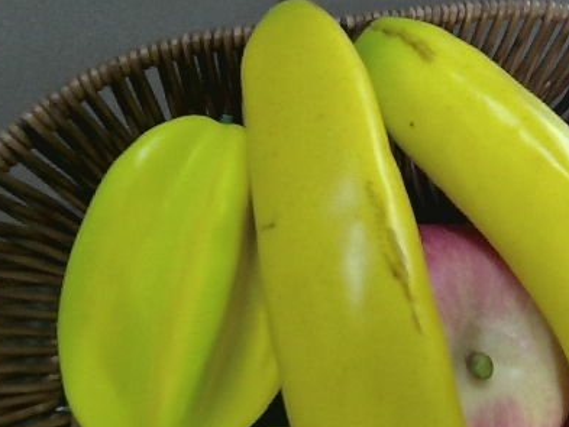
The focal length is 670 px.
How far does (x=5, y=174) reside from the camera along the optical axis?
204 mm

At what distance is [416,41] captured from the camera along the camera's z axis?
0.197 m

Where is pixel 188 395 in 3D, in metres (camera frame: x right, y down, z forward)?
(-0.026, 0.050, 0.182)

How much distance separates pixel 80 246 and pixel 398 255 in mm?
91

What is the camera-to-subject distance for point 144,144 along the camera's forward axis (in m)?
0.194

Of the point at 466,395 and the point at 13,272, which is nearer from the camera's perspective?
the point at 466,395

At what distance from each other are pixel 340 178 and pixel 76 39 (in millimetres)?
137

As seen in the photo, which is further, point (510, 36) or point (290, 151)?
point (510, 36)

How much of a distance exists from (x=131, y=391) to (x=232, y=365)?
28 mm

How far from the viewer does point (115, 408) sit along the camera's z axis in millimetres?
185

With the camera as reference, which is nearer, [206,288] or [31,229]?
[206,288]

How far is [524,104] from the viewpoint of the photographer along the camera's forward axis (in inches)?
7.20

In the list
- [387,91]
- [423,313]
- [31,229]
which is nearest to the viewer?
[423,313]

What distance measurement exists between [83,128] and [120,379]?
0.080 meters

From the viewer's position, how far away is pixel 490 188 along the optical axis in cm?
18.0

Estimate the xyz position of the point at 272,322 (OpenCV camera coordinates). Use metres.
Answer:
(-0.003, 0.027, 0.165)

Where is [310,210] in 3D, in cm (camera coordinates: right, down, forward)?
(0.6, -0.1, 15.9)

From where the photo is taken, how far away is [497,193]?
0.179 metres

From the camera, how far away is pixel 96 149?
221mm

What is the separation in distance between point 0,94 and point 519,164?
17.8cm

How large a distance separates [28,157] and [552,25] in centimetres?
18.3

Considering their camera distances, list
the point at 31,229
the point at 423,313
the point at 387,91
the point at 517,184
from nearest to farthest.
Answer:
the point at 423,313 < the point at 517,184 < the point at 387,91 < the point at 31,229

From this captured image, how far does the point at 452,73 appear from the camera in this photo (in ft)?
0.619
